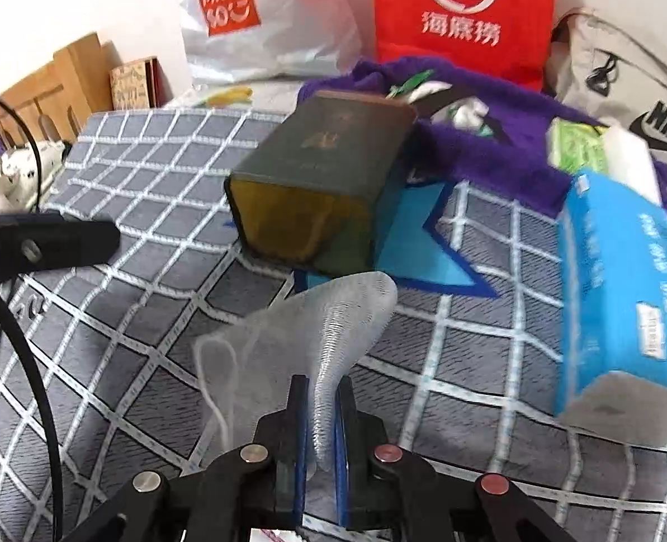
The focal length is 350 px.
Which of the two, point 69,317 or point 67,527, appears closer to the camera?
point 67,527

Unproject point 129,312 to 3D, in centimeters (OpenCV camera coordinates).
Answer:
(-12.0, 2.2, 17.6)

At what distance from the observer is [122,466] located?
4.57 inches

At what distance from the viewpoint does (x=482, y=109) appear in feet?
0.976

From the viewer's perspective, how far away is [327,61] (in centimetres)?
38.5

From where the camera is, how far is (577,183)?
7.08 inches

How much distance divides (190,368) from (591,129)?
1.450 ft

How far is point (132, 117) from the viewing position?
0.333m

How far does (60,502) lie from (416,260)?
0.240m

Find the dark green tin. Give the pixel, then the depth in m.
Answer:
(320,192), 0.151 m

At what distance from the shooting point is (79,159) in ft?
1.082

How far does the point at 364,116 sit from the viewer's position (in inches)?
7.68

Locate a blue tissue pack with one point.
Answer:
[633,304]

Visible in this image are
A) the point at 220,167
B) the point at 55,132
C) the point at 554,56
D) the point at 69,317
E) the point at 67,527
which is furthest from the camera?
the point at 55,132

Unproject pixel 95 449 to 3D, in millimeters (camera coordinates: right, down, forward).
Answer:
(-118, 86, 123)

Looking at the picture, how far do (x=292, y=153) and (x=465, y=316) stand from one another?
0.405 feet

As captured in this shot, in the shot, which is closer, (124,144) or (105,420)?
(105,420)

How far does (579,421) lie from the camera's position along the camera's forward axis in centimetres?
12.1

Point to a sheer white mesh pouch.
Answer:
[313, 331]

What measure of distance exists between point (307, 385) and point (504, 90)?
15.94 inches
